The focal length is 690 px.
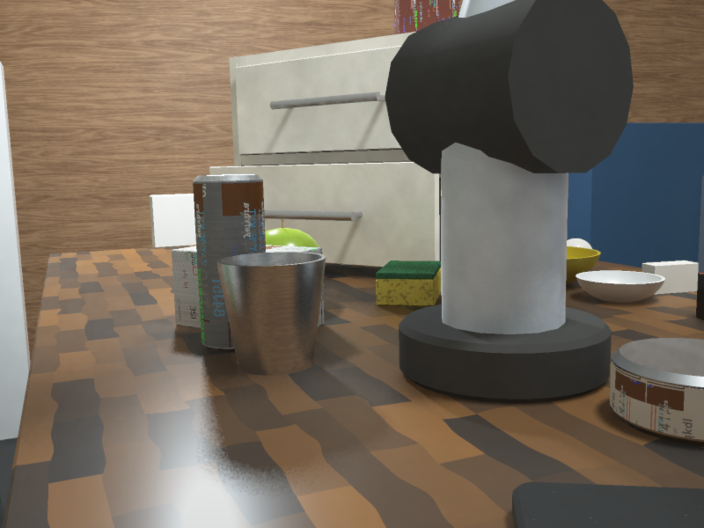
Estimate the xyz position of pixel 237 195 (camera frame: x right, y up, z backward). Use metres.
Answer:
(-0.084, 0.050, -0.507)

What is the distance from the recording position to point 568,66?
38.7 cm

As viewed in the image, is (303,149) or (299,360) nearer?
(299,360)

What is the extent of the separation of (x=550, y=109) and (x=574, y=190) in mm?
2354

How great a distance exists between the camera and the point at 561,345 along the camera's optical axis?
1.305 ft

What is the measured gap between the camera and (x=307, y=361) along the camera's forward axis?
477 mm

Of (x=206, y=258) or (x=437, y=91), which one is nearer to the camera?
(x=437, y=91)

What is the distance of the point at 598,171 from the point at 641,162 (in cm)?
20.7

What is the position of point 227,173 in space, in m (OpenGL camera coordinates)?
(-0.173, 0.126, -0.960)

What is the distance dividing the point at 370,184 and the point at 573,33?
0.461m

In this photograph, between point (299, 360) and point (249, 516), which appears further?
point (299, 360)

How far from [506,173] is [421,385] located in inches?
5.53

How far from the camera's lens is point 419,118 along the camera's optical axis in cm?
43.5

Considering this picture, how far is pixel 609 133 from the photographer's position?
411mm

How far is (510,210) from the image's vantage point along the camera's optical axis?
1.342ft

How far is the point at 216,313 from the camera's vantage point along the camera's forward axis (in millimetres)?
519

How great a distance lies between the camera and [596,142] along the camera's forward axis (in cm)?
40.6
